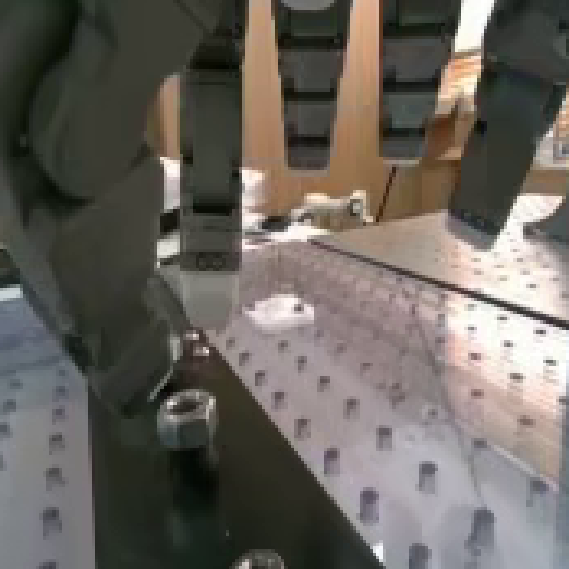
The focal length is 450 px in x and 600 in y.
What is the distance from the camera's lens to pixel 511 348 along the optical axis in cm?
23.2

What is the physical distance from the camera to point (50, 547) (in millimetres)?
139

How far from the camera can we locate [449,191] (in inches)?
121.96

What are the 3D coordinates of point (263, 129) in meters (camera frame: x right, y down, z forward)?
(-0.128, -0.701, 2.727)

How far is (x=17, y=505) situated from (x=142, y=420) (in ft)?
0.161

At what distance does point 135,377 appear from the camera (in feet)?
0.325

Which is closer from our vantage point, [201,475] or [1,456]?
[201,475]

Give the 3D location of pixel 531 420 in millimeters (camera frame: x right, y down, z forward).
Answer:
(98, 40, 175)

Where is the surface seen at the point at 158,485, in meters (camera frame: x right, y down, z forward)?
(-0.042, 0.051, 0.148)

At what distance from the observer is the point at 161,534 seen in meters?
0.128

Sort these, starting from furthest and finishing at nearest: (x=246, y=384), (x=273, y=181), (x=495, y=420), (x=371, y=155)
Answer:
(x=371, y=155), (x=273, y=181), (x=246, y=384), (x=495, y=420)

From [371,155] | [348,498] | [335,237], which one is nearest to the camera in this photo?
[348,498]

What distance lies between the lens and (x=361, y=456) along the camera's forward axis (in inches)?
6.50

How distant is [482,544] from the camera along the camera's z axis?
124 millimetres

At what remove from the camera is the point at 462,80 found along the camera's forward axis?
10.745 ft

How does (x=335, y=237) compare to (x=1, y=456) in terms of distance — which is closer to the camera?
(x=1, y=456)

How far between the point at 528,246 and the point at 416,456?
0.320 m

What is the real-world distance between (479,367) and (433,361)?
0.072ft

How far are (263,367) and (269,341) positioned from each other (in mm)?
32

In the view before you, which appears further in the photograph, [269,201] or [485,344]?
[269,201]

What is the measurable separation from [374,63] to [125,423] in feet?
10.440

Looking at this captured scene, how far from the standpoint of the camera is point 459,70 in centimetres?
330.5

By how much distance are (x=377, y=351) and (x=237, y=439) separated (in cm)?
10.3
